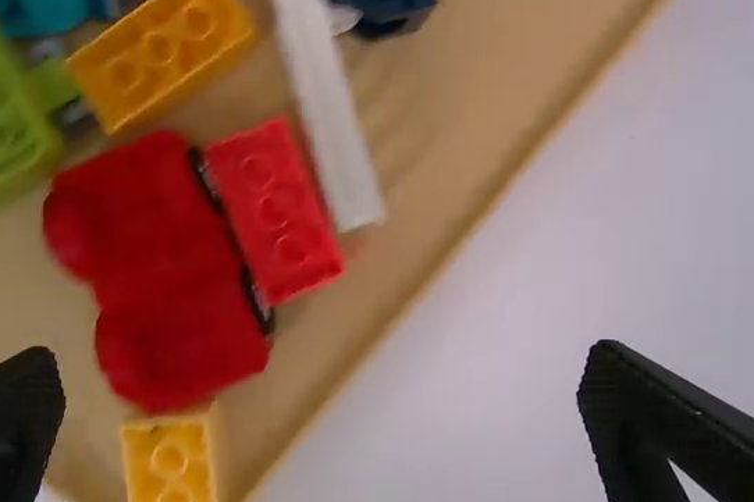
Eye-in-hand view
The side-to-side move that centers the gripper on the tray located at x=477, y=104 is 0.061 m to the right.
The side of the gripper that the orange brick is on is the left.
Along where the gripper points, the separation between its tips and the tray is 0.132 m.
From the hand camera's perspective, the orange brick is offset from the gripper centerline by 0.029 m up.
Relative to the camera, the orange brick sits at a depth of 0.194 m.
